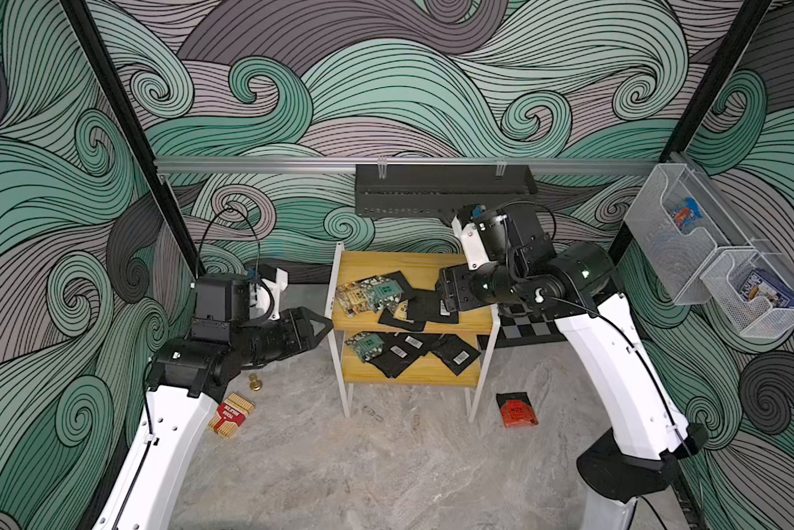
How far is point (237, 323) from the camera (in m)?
0.533
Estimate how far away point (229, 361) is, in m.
0.490
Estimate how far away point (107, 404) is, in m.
0.838
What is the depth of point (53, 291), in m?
0.704
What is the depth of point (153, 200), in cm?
101.4
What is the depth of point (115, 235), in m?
0.869
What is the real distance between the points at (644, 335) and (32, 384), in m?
1.304
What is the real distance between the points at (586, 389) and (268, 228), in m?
0.924
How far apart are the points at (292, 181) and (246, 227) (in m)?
0.205
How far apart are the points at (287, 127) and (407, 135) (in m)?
0.270
